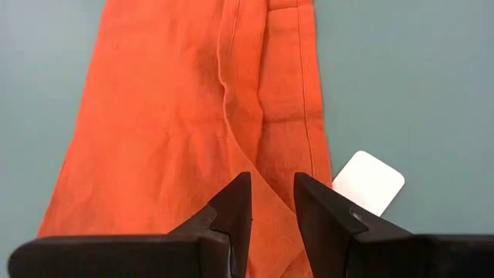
Aiming the tool tip at the orange cloth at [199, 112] without moving forward requires 5.3 centimetres left and 0.5 centimetres up.
Along the tool axis, the orange cloth sits beyond the tool tip by 11.2 centimetres.
